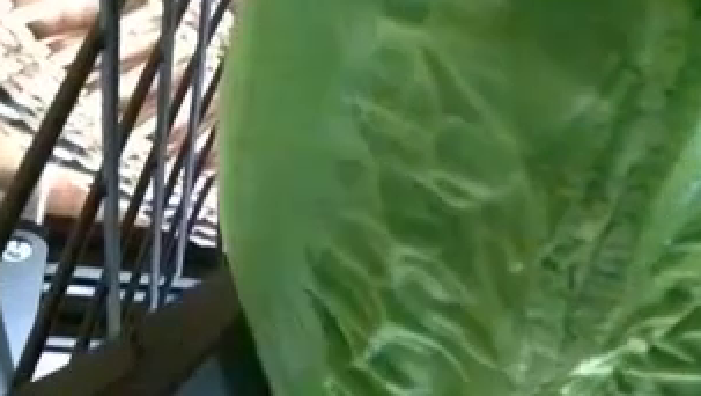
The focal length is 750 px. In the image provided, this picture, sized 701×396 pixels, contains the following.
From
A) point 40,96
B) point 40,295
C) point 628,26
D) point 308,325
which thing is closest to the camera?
point 628,26

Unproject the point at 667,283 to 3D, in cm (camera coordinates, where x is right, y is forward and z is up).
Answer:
(2.9, 6.8, -0.8)

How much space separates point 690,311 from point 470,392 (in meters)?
0.023

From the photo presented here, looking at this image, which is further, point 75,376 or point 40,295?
point 40,295

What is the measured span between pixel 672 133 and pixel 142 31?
0.608 ft

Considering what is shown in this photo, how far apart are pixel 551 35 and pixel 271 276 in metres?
0.037

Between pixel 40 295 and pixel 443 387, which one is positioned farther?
pixel 40 295

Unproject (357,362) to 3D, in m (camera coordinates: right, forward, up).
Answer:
(0.001, 0.076, -0.016)

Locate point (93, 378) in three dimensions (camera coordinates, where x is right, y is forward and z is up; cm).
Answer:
(-2.2, 6.7, -1.5)

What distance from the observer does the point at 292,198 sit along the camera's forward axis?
7.3cm

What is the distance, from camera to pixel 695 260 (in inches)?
2.60

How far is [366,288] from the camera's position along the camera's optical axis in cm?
7.3

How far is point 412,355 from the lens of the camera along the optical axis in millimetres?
74

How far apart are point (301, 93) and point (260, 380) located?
3.4 cm

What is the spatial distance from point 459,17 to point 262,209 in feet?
0.091

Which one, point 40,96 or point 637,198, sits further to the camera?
point 40,96

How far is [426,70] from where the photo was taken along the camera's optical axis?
62 millimetres

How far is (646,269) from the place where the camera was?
0.218 ft

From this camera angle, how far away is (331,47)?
0.214ft

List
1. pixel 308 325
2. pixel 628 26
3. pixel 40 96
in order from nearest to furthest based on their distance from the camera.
pixel 628 26
pixel 308 325
pixel 40 96

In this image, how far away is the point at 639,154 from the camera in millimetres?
61

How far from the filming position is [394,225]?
70 mm
